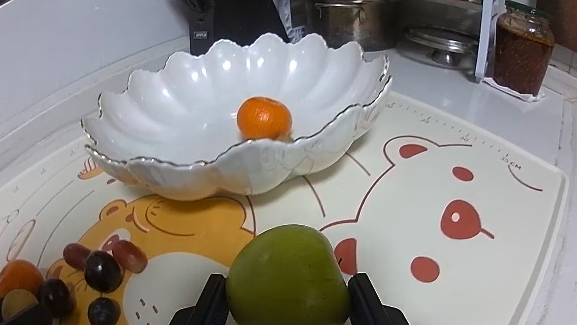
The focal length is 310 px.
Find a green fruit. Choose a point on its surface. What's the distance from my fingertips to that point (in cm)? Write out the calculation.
Where the fingertips would meet: pixel (289, 284), depth ≈ 12.9 cm
Green fruit: pixel (287, 290), depth ≈ 9.6 cm
Ahead = object depth - fingertip depth = 9.6 - 12.9 = -3.3 cm
Right of the fingertips ≈ -0.1 cm
Down from the fingertips ≈ -0.8 cm
Distance = √(ahead² + right² + down²) = √((-3.3)² + (-0.1)² + (-0.8)²) = 3.4 cm
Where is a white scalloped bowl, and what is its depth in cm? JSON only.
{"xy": [167, 136], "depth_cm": 30.5}
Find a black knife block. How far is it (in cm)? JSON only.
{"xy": [242, 11], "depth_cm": 42.6}
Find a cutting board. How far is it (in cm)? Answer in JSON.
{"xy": [448, 215], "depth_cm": 20.4}
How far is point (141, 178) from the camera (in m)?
0.17
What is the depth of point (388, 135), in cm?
28.9
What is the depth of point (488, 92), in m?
0.37
